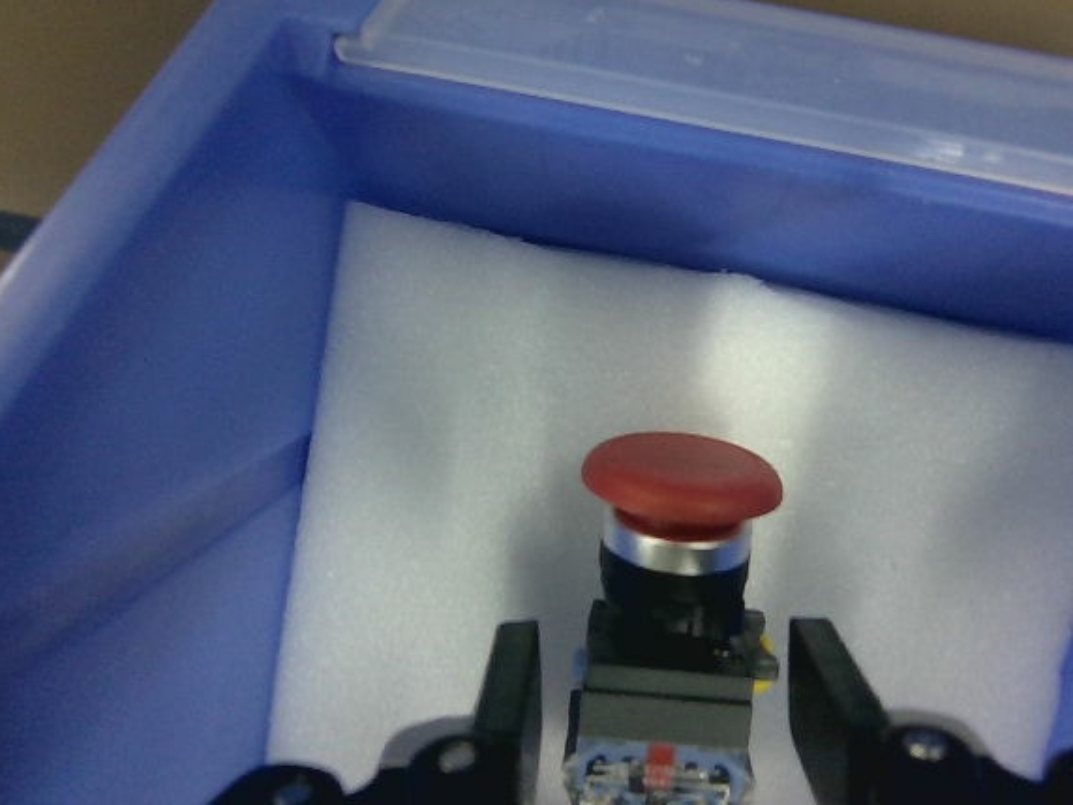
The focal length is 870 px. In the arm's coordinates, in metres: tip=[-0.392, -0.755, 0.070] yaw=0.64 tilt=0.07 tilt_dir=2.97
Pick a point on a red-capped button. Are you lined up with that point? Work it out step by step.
Red-capped button: pixel (683, 486)
Spot straight below the gripper: (662, 660)
Error right in the image ≈ 0.004 m
Error up in the image ≈ 0.033 m
Image right, in the arm's axes = (cos(yaw), sin(yaw)) = (cos(0.64), sin(0.64)) = (0.802, 0.597)
Image up, in the arm's axes = (-sin(yaw), cos(yaw)) = (-0.597, 0.802)
Move = error right × image right + error up × image up = 0.004 × (0.802, 0.597) + 0.033 × (-0.597, 0.802) = (-0.016, 0.029) m
Goal = tip + move = (-0.392, -0.755) + (-0.016, 0.029) = (-0.408, -0.726) m
Length of the move = √((-0.016)² + 0.029²) = 0.033 m
Lined up (within 0.02 m)? 0.033 ≥ 0.02, so no
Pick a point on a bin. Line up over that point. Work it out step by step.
Bin: pixel (942, 177)
Spot straight below the gripper: (662, 660)
Error right in the image ≈ 0.049 m
Error up in the image ≈ 0.087 m
Image right, in the arm's axes = (cos(yaw), sin(yaw)) = (cos(0.64), sin(0.64)) = (0.802, 0.597)
Image up, in the arm's axes = (-sin(yaw), cos(yaw)) = (-0.597, 0.802)
Move = error right × image right + error up × image up = 0.049 × (0.802, 0.597) + 0.087 × (-0.597, 0.802) = (-0.013, 0.099) m
Goal = tip + move = (-0.392, -0.755) + (-0.013, 0.099) = (-0.405, -0.656) m
Length of the move = √((-0.013)² + 0.099²) = 0.100 m
Lined up before the move (within 0.02 m)? 0.100 ≥ 0.02, so no
